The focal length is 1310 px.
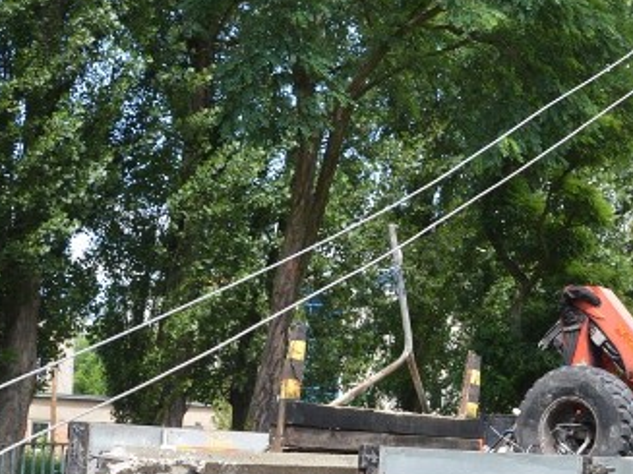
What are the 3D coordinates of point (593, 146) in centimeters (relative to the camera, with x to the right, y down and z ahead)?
(363, -121, 1706)

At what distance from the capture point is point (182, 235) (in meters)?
19.0

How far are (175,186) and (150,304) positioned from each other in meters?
1.76

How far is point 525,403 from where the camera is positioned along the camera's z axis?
914 cm

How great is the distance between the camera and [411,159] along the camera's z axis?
20.2 metres

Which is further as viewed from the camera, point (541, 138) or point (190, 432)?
point (541, 138)

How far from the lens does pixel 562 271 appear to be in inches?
741

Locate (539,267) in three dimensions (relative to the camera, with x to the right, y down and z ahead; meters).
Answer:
(3.27, 0.45, 19.16)

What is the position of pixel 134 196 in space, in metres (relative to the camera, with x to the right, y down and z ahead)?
(-2.52, -0.56, 19.12)

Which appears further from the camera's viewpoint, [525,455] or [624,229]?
[624,229]

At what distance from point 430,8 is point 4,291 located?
7050 millimetres

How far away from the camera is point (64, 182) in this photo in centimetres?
1669

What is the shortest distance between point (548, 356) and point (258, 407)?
4.87 meters

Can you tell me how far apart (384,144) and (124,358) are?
5.05m

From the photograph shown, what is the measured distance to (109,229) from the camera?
19132 millimetres

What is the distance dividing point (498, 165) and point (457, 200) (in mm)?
3608

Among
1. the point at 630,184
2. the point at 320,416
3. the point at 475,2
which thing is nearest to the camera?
the point at 320,416

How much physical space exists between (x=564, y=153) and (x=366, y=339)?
20.2 feet

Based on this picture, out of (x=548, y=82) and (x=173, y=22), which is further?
(x=173, y=22)

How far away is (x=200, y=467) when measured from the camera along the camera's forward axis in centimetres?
623

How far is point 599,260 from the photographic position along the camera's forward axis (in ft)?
63.2

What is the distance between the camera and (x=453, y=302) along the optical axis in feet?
69.2

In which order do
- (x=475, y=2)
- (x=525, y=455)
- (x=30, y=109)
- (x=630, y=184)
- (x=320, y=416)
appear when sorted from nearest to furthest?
(x=525, y=455), (x=320, y=416), (x=475, y=2), (x=30, y=109), (x=630, y=184)
